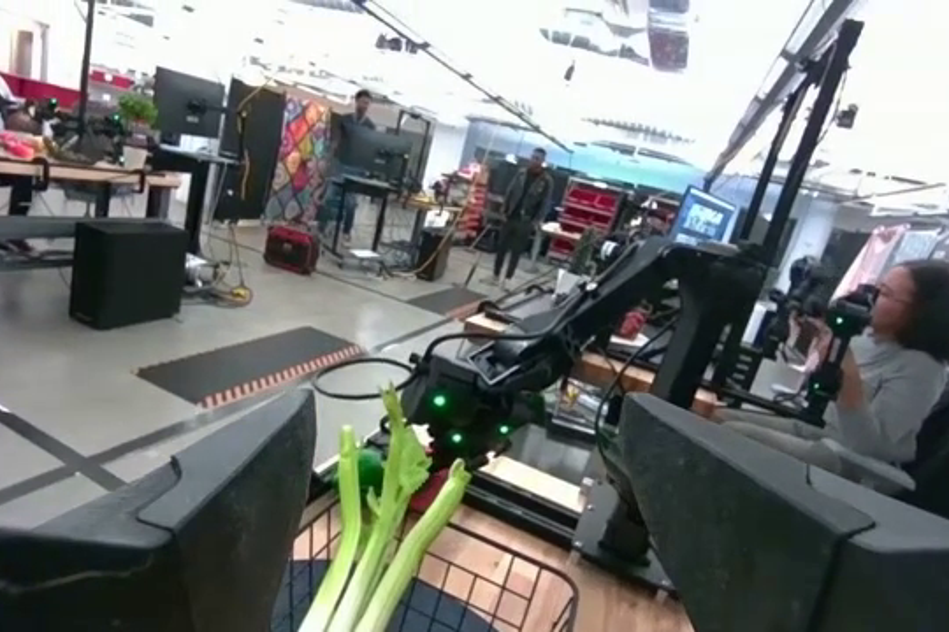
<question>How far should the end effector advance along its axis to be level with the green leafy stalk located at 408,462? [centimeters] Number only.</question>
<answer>35.5</answer>
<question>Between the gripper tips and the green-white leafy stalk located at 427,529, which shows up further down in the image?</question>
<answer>the green-white leafy stalk located at 427,529</answer>
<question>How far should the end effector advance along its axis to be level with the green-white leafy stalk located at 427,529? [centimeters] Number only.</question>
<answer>30.8</answer>
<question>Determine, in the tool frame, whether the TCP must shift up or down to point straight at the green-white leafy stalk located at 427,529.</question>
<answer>down</answer>
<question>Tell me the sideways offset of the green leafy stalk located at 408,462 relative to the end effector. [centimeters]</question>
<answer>3.0 left</answer>
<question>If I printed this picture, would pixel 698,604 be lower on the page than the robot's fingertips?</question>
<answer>yes</answer>
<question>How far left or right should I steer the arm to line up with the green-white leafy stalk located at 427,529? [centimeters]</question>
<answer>1.2 left</answer>
